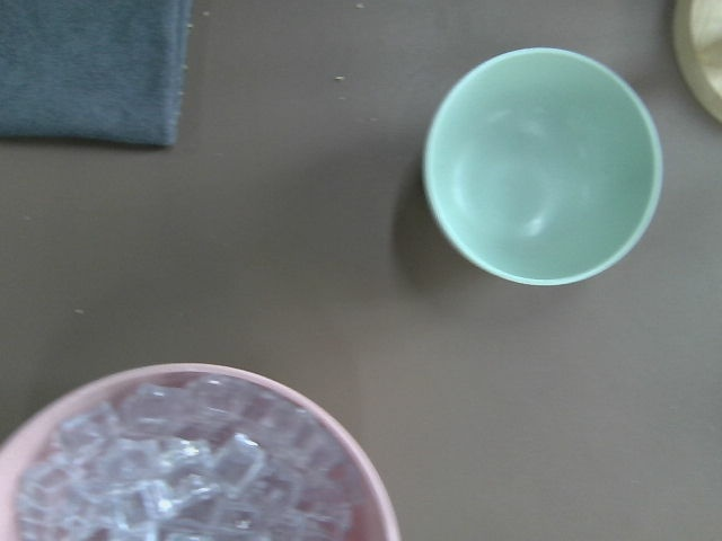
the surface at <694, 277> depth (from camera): 35.0 centimeters.
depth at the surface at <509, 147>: 34.1 centimeters.
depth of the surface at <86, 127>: 31.9 centimeters.
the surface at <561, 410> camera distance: 33.9 centimeters.
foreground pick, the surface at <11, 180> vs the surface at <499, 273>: The surface at <499, 273>.
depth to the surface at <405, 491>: 32.9 centimeters.
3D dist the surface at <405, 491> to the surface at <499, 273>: 15.3 centimeters.
